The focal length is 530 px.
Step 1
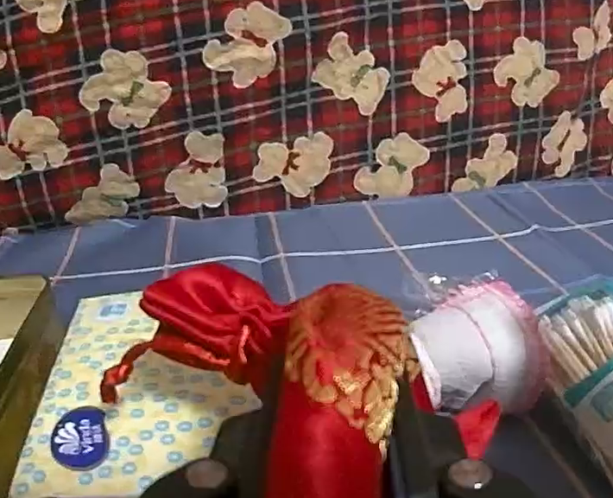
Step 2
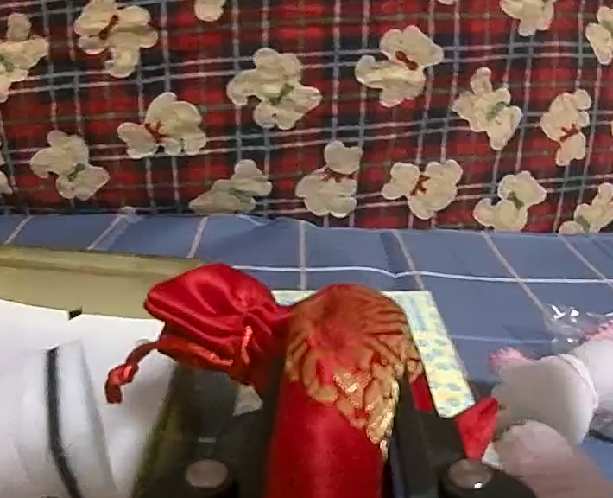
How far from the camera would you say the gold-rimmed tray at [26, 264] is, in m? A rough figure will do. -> ~0.30 m.
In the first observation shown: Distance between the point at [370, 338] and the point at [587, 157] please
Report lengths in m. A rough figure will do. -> ~0.55 m.
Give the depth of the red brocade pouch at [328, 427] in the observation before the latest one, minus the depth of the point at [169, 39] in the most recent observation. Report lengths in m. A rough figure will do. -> -0.33 m.
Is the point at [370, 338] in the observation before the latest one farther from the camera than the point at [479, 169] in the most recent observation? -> No.
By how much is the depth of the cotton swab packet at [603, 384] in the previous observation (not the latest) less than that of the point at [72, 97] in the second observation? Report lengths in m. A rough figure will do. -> 0.22 m.
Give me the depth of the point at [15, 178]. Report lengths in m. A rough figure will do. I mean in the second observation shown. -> ~0.45 m.
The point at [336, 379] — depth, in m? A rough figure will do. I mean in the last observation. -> ~0.09 m.
